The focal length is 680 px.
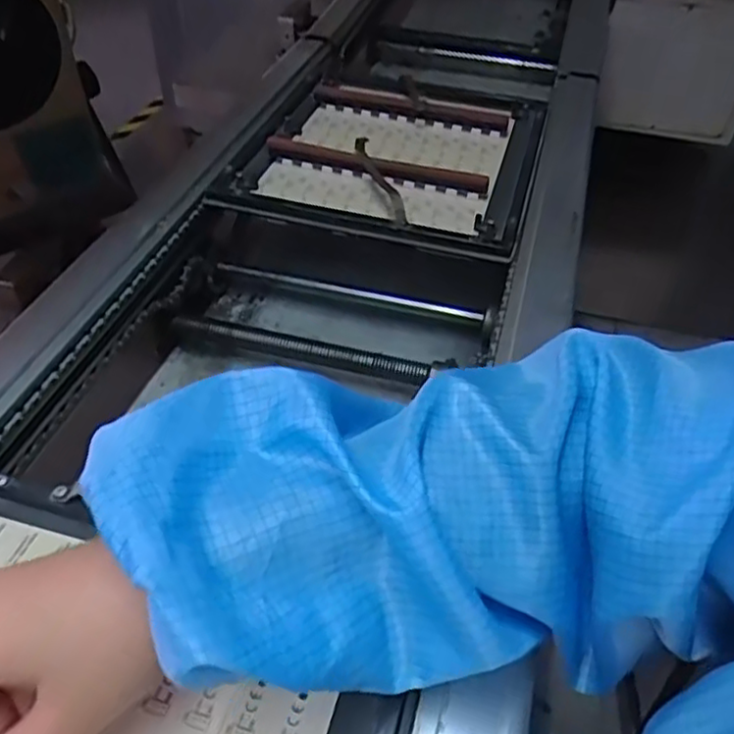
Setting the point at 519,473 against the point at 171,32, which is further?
the point at 171,32

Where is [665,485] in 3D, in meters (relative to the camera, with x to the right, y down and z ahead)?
(0.119, 0.047, 0.271)

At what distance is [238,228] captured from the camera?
68.0 cm

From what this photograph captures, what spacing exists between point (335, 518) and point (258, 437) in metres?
0.048

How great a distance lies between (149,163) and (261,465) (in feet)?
7.043

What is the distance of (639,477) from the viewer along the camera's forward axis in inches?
11.11

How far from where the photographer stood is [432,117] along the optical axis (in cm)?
70.4

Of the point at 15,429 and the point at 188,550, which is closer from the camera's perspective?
the point at 188,550

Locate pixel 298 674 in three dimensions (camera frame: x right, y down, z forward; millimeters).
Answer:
(-24, 110, 242)

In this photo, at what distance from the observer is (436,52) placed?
972 millimetres

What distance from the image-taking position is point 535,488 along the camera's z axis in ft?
0.934

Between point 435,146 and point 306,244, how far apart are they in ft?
0.536

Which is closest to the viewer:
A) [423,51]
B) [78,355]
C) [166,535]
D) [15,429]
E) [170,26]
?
[166,535]

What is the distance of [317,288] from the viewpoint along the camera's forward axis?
0.645m

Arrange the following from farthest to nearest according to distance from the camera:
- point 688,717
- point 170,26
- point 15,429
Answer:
point 170,26 > point 15,429 > point 688,717

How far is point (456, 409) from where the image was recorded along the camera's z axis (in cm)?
30.6

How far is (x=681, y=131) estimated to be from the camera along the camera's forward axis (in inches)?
68.34

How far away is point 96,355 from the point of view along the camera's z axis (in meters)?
0.499

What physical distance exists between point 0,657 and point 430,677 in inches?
6.53

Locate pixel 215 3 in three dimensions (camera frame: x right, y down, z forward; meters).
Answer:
(-0.352, -0.843, 1.595)

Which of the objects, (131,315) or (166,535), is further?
(131,315)

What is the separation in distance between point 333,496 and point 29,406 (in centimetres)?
26.1
